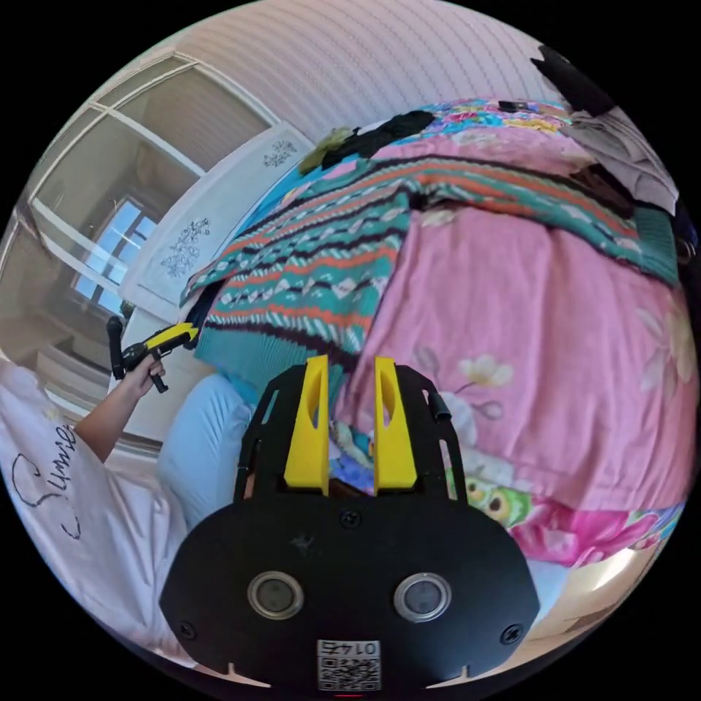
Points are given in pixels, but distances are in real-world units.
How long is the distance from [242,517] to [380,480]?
4.4cm

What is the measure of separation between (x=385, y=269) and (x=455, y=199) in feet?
0.571

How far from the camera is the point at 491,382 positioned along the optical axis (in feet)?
0.501

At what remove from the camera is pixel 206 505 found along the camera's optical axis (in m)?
0.305

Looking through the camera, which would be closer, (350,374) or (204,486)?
(350,374)

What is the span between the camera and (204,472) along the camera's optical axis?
351 millimetres

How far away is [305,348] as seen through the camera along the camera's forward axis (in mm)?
261

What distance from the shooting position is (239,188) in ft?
3.403

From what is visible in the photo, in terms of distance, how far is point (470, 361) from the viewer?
0.547 feet

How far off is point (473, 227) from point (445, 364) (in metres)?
0.190

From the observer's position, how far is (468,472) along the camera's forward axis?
153 mm

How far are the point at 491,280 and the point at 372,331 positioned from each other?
0.474 ft

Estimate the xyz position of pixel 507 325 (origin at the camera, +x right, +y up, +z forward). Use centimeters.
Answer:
(14.4, 3.1, 15.7)

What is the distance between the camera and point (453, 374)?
173 millimetres

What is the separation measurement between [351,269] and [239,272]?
1.540 feet

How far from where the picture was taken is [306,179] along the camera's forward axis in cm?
87.7

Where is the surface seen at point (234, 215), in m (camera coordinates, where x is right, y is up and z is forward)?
(-0.819, 0.999, 1.081)

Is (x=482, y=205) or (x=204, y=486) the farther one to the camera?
(x=204, y=486)

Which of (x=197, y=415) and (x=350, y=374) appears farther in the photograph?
(x=197, y=415)

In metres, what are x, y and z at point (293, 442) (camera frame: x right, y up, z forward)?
(-0.022, -0.031, 0.070)

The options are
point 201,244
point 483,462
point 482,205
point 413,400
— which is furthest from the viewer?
point 201,244

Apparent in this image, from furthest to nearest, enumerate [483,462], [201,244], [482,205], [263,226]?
1. [201,244]
2. [263,226]
3. [482,205]
4. [483,462]

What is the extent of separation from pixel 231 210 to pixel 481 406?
169.1cm
